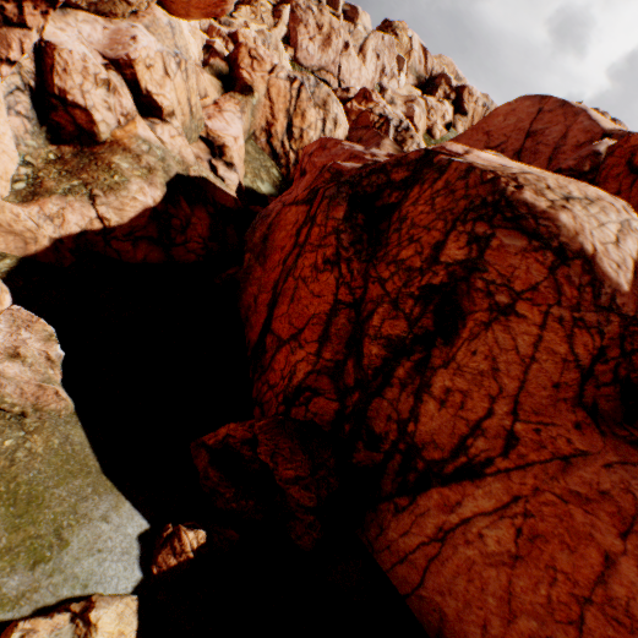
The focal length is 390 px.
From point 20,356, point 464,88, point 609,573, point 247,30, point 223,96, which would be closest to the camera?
point 609,573

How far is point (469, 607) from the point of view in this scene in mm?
10583

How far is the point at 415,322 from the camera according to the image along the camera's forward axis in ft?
39.0

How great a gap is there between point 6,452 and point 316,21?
169 ft

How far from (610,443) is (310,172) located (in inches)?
649

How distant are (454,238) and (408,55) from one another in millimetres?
65356

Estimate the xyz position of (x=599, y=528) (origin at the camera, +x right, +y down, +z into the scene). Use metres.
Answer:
(6.86, 5.13, 9.60)

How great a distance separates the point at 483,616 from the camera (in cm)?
1036

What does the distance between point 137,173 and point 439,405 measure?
17.3 metres

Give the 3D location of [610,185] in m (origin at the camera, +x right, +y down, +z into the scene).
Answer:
(14.04, -6.41, 19.34)

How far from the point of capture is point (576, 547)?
383 inches

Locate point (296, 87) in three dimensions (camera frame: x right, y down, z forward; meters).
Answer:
(-1.91, -19.93, 34.28)

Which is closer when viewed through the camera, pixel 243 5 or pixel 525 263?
pixel 525 263

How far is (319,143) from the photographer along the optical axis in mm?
20529

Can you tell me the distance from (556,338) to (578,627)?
6.91 meters

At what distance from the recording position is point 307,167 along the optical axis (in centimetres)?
2058

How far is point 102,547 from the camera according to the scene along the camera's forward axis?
30.6 ft

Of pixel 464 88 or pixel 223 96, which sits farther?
pixel 464 88

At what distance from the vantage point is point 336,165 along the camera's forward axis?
17.6 metres

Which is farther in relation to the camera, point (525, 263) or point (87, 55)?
point (87, 55)

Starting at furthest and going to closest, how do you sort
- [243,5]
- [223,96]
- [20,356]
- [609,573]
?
[243,5] > [223,96] > [20,356] > [609,573]

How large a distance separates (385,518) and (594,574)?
213 inches

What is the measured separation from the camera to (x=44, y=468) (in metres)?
9.92
